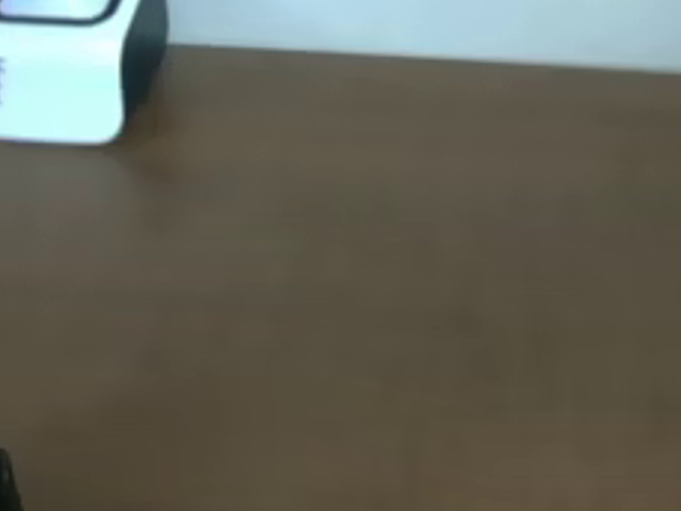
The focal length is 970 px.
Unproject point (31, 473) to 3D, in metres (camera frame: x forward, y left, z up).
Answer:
(0.380, 0.109, -0.077)

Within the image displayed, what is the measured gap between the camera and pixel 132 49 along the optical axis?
560 millimetres

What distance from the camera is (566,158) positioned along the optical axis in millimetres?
539

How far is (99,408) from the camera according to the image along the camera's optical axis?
404 millimetres

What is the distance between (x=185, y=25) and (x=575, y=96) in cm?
27.0

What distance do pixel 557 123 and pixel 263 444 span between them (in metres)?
0.291

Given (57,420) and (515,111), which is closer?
(57,420)

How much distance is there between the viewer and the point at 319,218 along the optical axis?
0.502 metres

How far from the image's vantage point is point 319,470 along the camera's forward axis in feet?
1.220

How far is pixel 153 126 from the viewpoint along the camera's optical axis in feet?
1.919

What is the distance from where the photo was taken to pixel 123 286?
46.4 centimetres

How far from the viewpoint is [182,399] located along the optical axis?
0.406m

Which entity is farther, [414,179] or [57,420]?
[414,179]

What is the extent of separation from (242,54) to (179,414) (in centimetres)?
32.9

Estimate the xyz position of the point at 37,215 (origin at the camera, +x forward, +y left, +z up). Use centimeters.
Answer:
(51.4, 15.0, 2.2)

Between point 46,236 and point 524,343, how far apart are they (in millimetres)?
241

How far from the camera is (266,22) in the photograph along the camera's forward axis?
658mm

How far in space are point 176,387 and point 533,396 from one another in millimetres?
144

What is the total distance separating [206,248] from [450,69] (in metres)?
0.234

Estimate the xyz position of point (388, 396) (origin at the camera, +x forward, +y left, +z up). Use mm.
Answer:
(400, -21, -56)

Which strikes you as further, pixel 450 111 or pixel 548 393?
pixel 450 111

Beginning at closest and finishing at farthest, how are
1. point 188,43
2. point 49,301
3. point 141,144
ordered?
point 49,301, point 141,144, point 188,43

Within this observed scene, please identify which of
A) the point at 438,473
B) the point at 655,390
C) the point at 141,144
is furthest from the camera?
the point at 141,144
